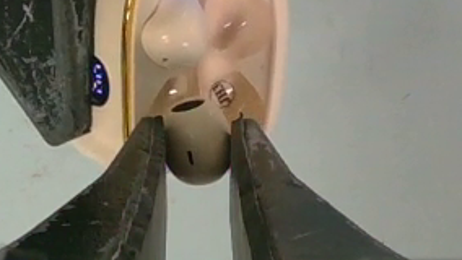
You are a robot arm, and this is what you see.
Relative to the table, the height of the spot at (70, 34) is 26.6 centimeters.
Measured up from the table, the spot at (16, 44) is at 25.1 centimeters.
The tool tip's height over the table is 26.4 centimeters.
